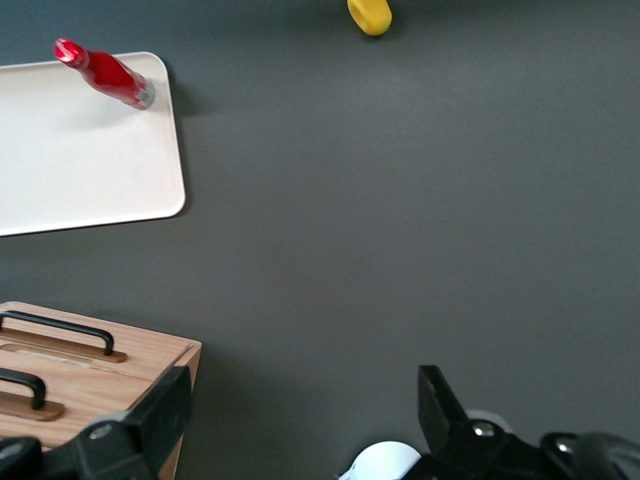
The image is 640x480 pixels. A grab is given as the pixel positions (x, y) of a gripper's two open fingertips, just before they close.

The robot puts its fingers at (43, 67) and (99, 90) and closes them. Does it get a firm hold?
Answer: No

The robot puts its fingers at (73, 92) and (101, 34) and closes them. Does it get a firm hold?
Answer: Yes

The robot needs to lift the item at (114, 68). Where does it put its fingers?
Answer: [[82, 83], [86, 38]]

